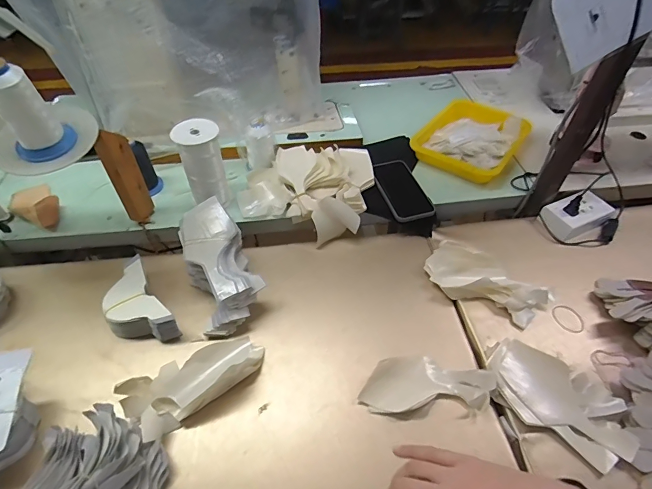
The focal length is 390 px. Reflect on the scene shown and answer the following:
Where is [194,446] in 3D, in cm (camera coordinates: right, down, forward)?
(-17.2, 26.3, 51.4)

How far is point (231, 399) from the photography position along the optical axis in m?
0.56

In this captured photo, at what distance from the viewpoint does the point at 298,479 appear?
0.49 meters

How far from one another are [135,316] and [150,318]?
0.080 ft

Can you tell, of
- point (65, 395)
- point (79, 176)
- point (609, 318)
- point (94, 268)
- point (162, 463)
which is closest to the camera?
point (162, 463)

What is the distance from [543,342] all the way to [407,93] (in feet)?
2.46

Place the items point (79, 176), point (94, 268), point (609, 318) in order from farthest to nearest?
point (79, 176) → point (94, 268) → point (609, 318)

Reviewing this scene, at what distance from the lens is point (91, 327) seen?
618mm

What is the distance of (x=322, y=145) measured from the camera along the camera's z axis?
2.722 ft

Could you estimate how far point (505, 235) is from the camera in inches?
29.54

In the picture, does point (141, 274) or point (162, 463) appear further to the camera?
point (141, 274)

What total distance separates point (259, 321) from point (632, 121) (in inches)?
38.83

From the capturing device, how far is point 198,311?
2.123ft

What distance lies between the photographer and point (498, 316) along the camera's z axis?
636mm

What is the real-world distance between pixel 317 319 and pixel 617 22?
0.60 meters

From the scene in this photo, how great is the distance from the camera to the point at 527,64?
1092 millimetres

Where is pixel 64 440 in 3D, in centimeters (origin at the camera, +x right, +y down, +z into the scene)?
(-32.5, 24.4, 49.0)

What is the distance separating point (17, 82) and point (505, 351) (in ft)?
2.31

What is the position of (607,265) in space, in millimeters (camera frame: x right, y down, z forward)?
(499, 38, 701)

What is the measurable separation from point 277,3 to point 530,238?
65.8cm

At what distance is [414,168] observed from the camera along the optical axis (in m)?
0.85

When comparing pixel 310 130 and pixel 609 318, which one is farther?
pixel 310 130

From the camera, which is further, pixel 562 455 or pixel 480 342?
pixel 480 342
